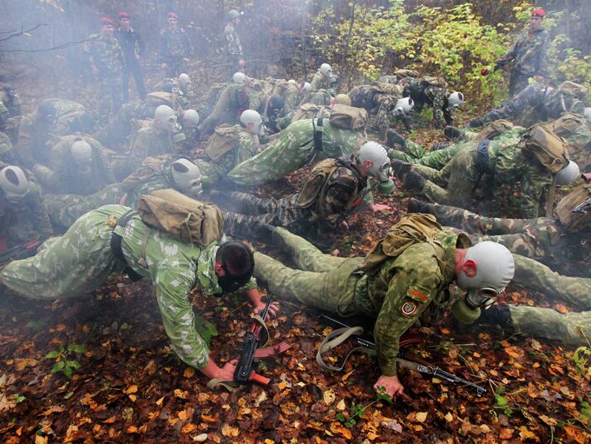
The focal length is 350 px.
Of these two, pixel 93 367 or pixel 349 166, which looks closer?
pixel 93 367

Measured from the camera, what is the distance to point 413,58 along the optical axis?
13031mm

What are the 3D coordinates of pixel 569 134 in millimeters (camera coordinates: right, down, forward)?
(5312, -1697, 6892)

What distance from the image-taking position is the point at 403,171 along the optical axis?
281 inches

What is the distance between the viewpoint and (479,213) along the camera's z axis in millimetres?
6443

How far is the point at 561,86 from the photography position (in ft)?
28.2

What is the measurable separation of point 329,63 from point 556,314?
13582 millimetres

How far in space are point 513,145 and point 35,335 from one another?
726 cm

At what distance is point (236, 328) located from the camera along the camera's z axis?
418 centimetres

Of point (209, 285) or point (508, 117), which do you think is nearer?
point (209, 285)

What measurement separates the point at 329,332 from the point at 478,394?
1.59 meters

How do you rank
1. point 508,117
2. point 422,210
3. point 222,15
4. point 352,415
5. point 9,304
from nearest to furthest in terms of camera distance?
point 352,415
point 9,304
point 422,210
point 508,117
point 222,15

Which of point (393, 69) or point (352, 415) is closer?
point (352, 415)

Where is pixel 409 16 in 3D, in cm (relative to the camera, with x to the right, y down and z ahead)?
(478, -863, 1482)

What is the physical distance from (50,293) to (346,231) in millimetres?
4162

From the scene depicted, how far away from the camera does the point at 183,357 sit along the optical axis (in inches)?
130

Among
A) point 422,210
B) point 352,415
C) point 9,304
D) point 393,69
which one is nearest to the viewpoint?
point 352,415

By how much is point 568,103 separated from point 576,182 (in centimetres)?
294

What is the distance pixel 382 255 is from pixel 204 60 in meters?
16.1

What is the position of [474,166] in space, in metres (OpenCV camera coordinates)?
(3.06, -0.95, 6.05)

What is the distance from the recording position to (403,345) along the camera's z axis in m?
3.86

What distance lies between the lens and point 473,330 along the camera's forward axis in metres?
4.12

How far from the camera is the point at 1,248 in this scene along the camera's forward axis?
17.8 feet
